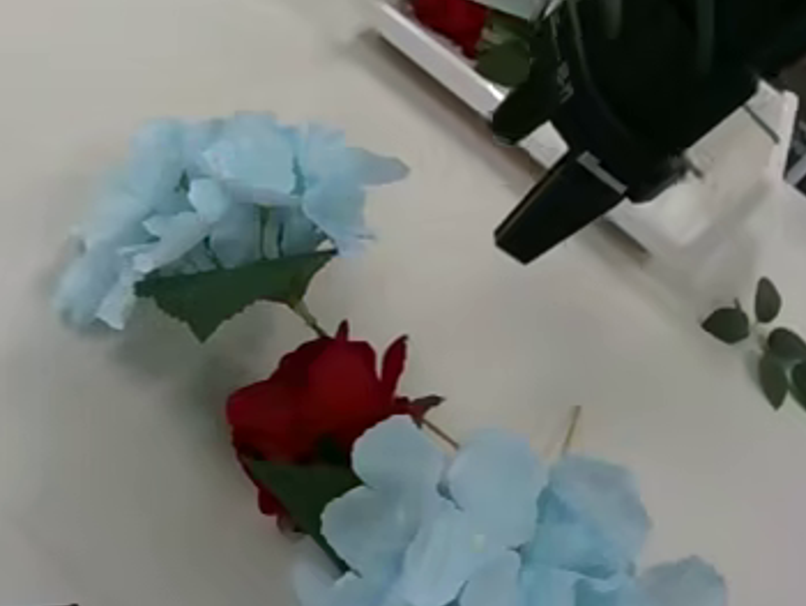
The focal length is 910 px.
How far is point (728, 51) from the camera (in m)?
0.359
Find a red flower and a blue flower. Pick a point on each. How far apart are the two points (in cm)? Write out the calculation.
Red flower: pixel (323, 397), depth ≈ 36.5 cm
Blue flower: pixel (247, 187), depth ≈ 36.6 cm
Gap across the image ≈ 9.0 cm
Depth gap = 36.6 − 36.5 = 0.1 cm
Distance = √(gap across the image² + depth gap²) = √(9.0² + 0.1²) = 9.0 cm
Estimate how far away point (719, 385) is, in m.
0.645
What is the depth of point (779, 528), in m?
0.561
